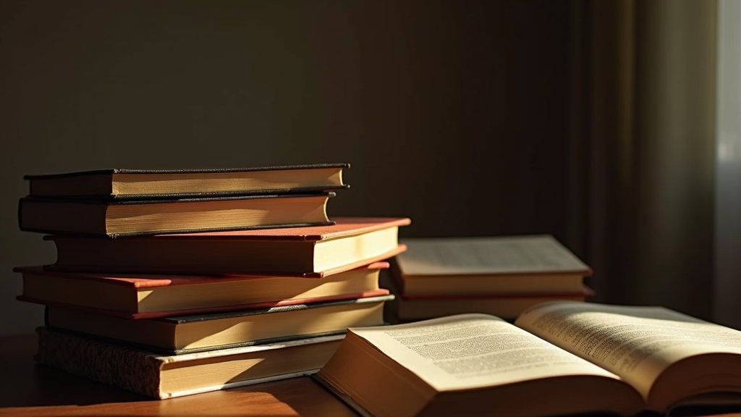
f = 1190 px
**Question:** Does the surface at x=6, y=307 or the brown leather book cover near x=198, y=179 sit farther from the camera?
**Answer:** The surface at x=6, y=307 is deeper.

**Question:** Say which is more distant from the camera: the open book page near x=474, y=352 or the surface at x=703, y=163.
**Answer:** The surface at x=703, y=163 is further away.

**Question:** Does the gap between the lens and the closed book near x=188, y=292 exceed 50 inches? True or false?
**Answer:** false

**Question:** distance from camera to the surface at x=411, y=287?
**Answer:** Somewhere near 37.5 inches.

